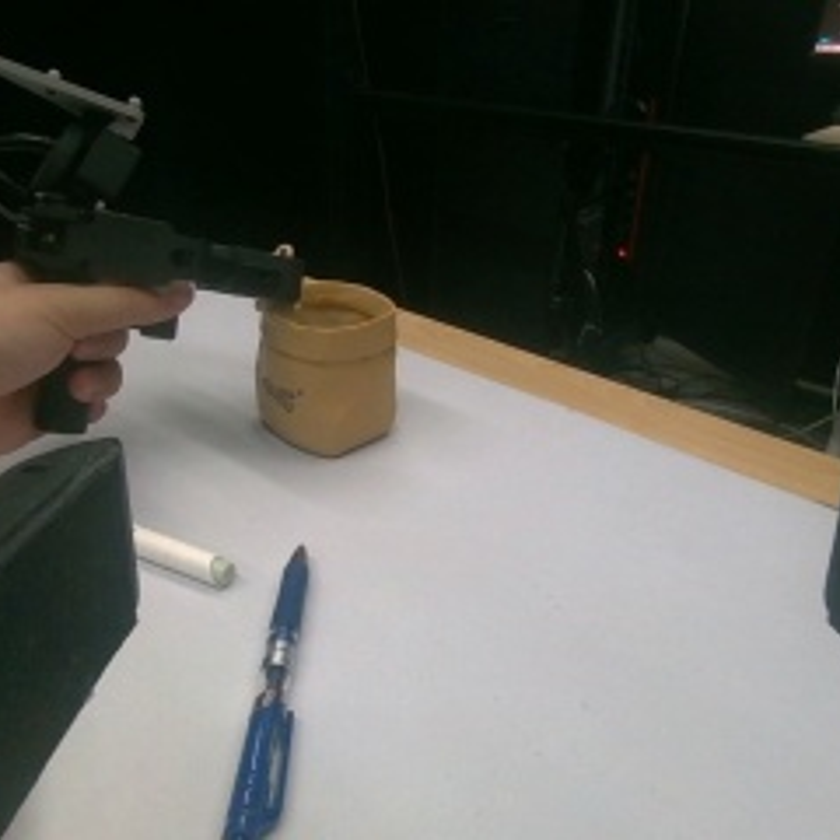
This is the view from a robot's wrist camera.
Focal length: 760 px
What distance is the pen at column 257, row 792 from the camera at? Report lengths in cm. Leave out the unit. 23.2
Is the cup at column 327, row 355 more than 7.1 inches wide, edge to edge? no
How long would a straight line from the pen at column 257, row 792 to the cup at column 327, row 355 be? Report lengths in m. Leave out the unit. 0.220
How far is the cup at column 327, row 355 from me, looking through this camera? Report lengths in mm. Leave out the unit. 395
